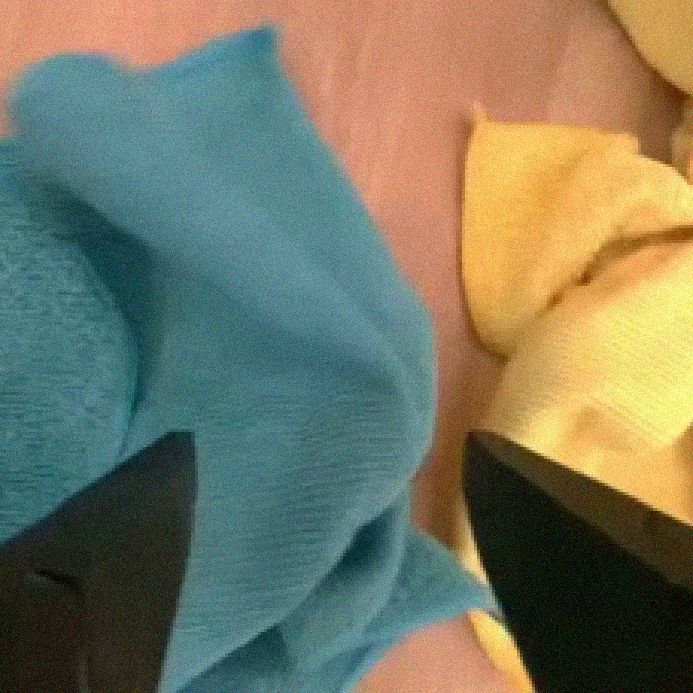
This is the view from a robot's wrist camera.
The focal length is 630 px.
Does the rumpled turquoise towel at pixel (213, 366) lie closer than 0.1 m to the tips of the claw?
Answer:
yes
